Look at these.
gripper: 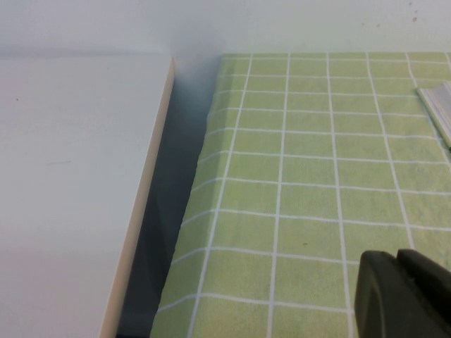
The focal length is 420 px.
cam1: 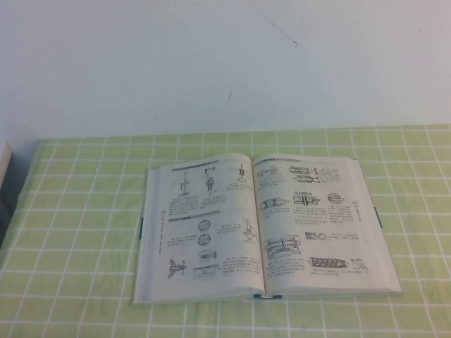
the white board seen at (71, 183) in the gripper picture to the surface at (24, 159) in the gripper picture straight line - 65 mm
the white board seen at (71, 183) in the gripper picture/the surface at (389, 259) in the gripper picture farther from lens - The white board seen at (71, 183) in the gripper picture
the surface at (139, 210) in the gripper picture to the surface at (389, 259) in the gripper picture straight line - 275 mm
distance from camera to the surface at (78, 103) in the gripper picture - 482 mm
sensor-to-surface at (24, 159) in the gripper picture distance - 402 mm
